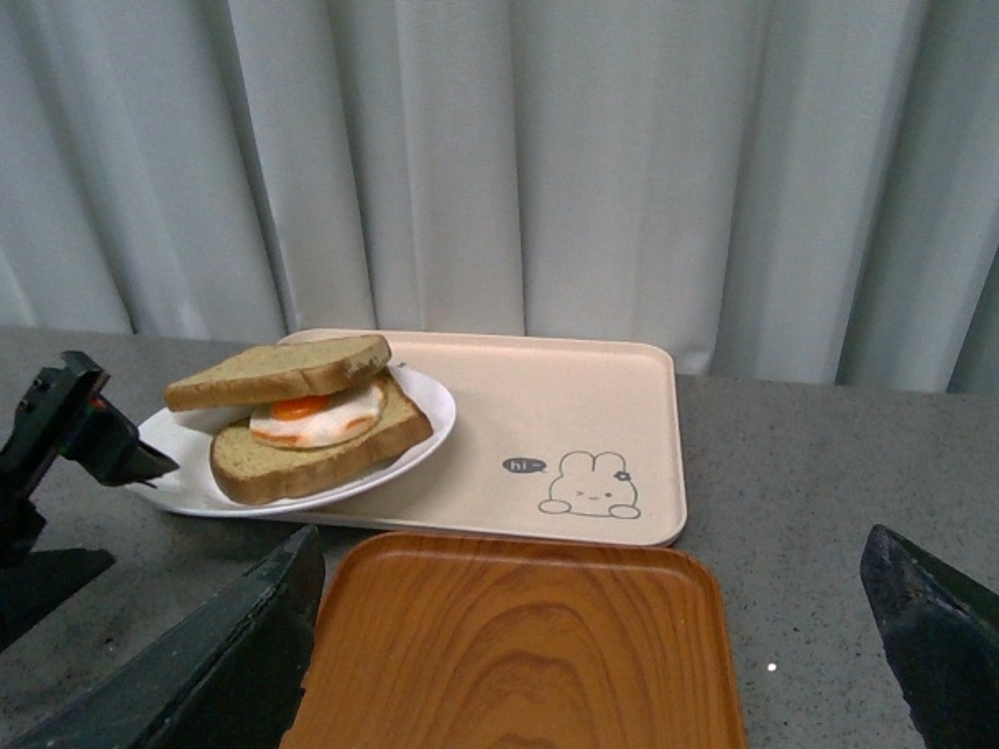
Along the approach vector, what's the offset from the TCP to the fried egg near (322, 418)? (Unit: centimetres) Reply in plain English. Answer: In the gripper's forward direction, the gap from the tips to the fried egg near (322, 418) measures 27.9 centimetres.
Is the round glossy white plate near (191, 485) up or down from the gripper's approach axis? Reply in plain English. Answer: To aim directly at the round glossy white plate near (191, 485), the end effector must shift, in its own frame, down.
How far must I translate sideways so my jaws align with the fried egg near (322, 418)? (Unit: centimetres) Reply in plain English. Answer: Lining my fingers up with the fried egg near (322, 418) takes a sideways move of 14.0 centimetres to the left.
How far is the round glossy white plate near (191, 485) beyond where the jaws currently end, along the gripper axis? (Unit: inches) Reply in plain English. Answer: Counting only the direction the gripper points, the round glossy white plate near (191, 485) is ahead of the jaw tips by 11.1 inches.
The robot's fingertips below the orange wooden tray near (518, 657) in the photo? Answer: Nope.
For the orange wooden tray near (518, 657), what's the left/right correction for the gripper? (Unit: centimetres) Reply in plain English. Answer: The arm's lateral step to align the jaws with the orange wooden tray near (518, 657) is 1.3 centimetres to the left.
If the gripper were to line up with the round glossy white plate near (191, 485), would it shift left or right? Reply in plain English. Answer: The round glossy white plate near (191, 485) is positioned to the gripper's left.
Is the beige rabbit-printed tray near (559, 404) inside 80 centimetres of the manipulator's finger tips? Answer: yep
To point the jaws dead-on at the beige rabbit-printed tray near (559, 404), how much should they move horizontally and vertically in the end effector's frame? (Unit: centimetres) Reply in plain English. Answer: To center the beige rabbit-printed tray near (559, 404) on the tool axis, the gripper moves 1.7 centimetres to the right and 21.1 centimetres down.
